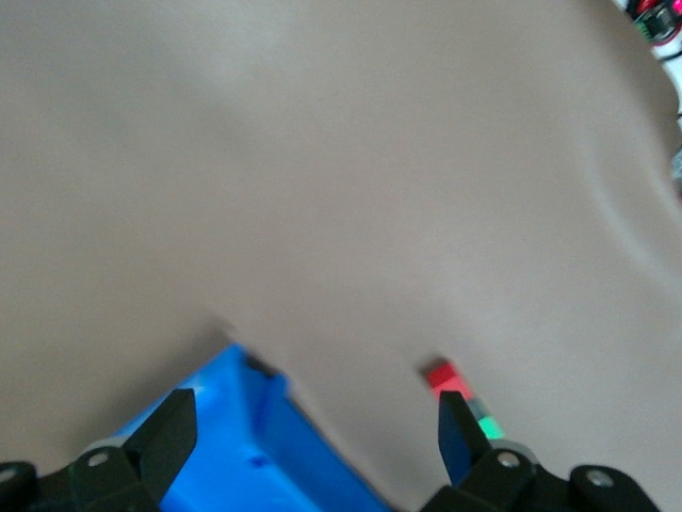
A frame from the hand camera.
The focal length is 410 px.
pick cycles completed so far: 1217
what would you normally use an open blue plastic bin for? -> Holding or sorting small items
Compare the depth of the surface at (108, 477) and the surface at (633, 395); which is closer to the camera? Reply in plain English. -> Closer: the surface at (108, 477)
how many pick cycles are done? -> 1217 cycles
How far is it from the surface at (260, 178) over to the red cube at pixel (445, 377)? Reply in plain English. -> Roughly 0.314 m in a straight line.
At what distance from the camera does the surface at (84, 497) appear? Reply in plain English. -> Somewhere near 0.089 m.
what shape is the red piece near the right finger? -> It looks like a small block with straight edges.
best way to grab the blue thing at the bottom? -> Pinch one of its walls gently
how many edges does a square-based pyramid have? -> 8 edges
